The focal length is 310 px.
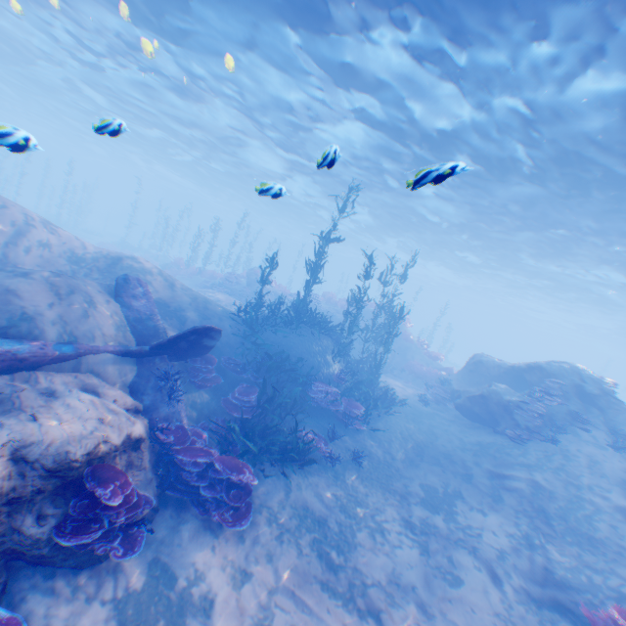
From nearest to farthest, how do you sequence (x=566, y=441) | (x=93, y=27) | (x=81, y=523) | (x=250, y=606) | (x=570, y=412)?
(x=81, y=523)
(x=250, y=606)
(x=566, y=441)
(x=570, y=412)
(x=93, y=27)

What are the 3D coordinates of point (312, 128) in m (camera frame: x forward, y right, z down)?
(18.69, -0.03, -11.01)

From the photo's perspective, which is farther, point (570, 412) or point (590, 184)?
point (590, 184)

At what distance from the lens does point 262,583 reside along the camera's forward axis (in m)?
6.19

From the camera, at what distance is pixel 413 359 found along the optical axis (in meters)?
22.9

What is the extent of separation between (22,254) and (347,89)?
1402 centimetres

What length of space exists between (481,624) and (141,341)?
32.6 ft

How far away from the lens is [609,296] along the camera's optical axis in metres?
29.9

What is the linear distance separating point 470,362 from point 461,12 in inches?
594

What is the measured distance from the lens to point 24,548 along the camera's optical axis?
13.6ft

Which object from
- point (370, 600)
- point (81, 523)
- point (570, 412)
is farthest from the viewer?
point (570, 412)

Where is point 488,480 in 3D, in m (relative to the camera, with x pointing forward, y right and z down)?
(10.13, 5.68, 5.43)

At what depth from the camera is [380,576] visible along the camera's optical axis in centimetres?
705

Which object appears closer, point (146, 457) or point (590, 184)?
point (146, 457)

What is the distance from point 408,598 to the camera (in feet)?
22.0

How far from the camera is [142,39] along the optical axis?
11.8 meters

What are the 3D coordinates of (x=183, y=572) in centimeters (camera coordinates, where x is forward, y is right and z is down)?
(569, -236, 472)

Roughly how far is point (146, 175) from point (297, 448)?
7116cm

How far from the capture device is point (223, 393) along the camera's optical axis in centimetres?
1030

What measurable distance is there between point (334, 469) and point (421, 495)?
271 cm

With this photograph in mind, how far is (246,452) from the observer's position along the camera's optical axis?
855 centimetres

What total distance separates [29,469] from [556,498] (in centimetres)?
1277
